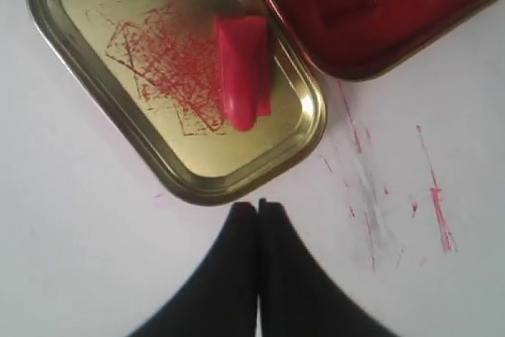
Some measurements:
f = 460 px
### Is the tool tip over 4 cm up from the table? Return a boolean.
true

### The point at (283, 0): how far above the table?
approximately 1.9 cm

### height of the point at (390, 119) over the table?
approximately 0.0 cm

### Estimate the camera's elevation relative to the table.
approximately 20.9 cm

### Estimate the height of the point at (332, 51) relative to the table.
approximately 1.7 cm

